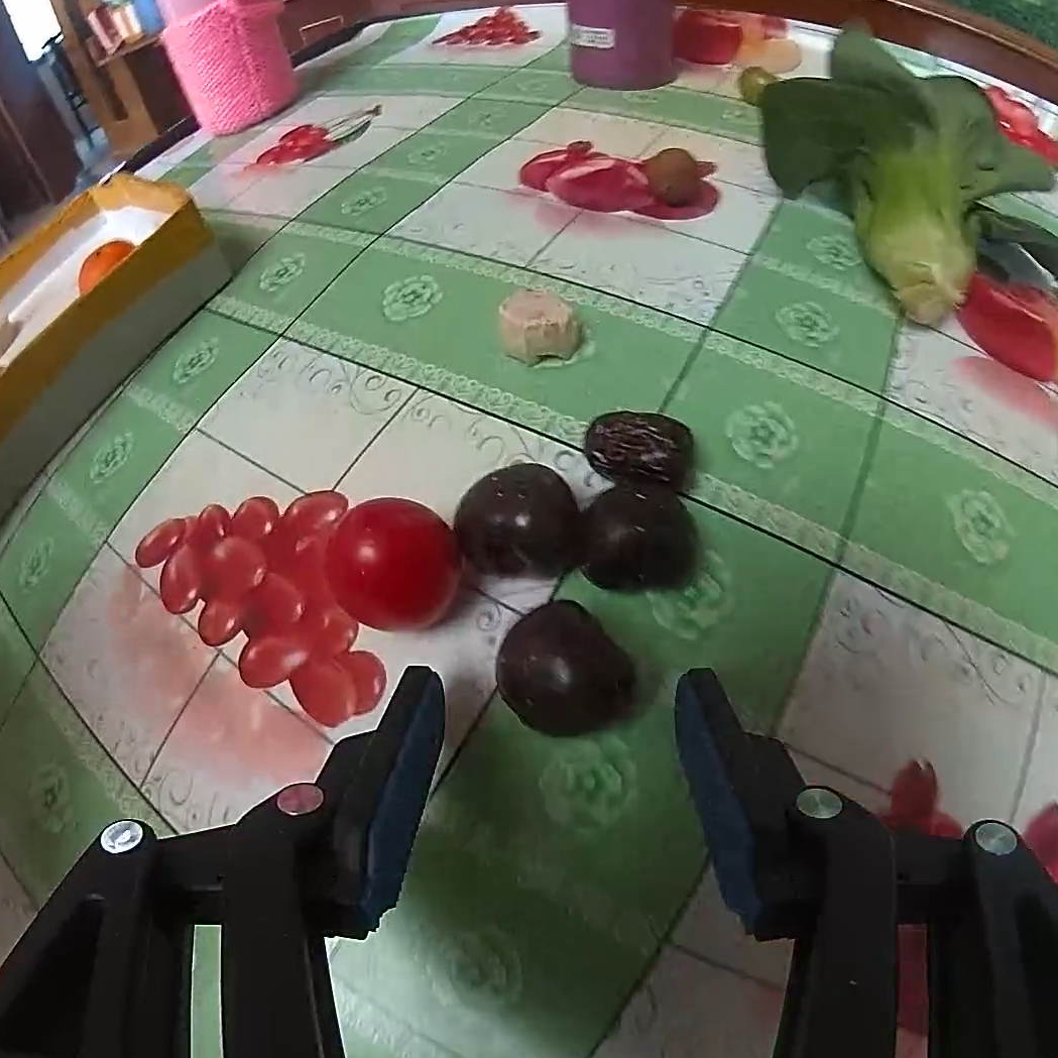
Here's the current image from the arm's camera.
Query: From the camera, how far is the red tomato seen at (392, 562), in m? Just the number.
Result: 0.119
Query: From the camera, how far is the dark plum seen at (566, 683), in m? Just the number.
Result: 0.112
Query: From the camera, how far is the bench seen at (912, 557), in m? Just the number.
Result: 0.139
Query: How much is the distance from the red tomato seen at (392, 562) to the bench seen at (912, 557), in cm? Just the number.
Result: 12.4
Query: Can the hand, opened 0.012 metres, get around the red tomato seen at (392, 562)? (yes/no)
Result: No.
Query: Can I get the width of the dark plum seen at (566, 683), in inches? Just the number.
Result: 0.9
